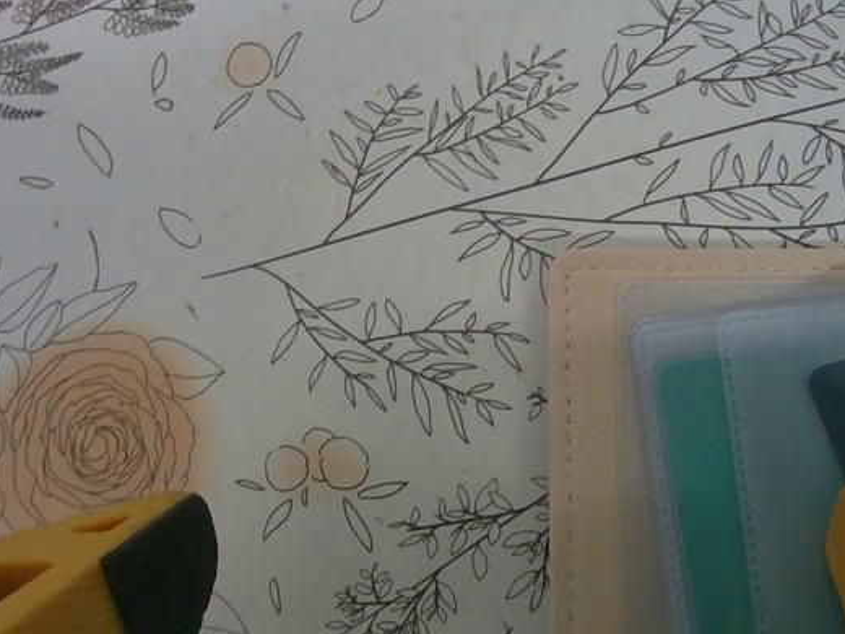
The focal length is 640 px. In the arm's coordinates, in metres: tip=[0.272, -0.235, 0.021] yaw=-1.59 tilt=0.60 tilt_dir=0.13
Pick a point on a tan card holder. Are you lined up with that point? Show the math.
Tan card holder: pixel (587, 431)
Where the gripper would land if lowered straight down: (528, 502)
Error right in the image ~ 0.010 m
Error up in the image ~ 0.011 m
Image right, in the arm's axes = (cos(yaw), sin(yaw)) = (cos(-1.59), sin(-1.59)) = (-0.019, -1.000)
Image up, in the arm's axes = (-sin(yaw), cos(yaw)) = (1.000, -0.019)
Move = error right * image right + error up * image up = 0.010 * (-0.019, -1.000) + 0.011 * (1.000, -0.019) = (0.011, -0.010) m
Target = tip + move = (0.272, -0.235) + (0.011, -0.010) = (0.283, -0.245) m
Length of the move = sqrt(0.011**2 + (-0.010)**2) = 0.015 m
Lined up (within 0.02 m)? 0.015 < 0.02, so yes
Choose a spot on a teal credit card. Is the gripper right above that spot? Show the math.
Teal credit card: pixel (701, 511)
Where the gripper would land if lowered straight down: (528, 502)
Error right in the image ~ 0.028 m
Error up in the image ~ -0.001 m
Image right, in the arm's axes = (cos(yaw), sin(yaw)) = (cos(-1.59), sin(-1.59)) = (-0.019, -1.000)
Image up, in the arm's axes = (-sin(yaw), cos(yaw)) = (1.000, -0.019)
Move = error right * image right + error up * image up = 0.028 * (-0.019, -1.000) + (-0.001) * (1.000, -0.019) = (-0.002, -0.028) m
Target = tip + move = (0.272, -0.235) + (-0.002, -0.028) = (0.270, -0.263) m
Length of the move = sqrt((-0.002)**2 + (-0.028)**2) = 0.028 m
Lined up (within 0.02 m)? 0.028 >= 0.02, so no
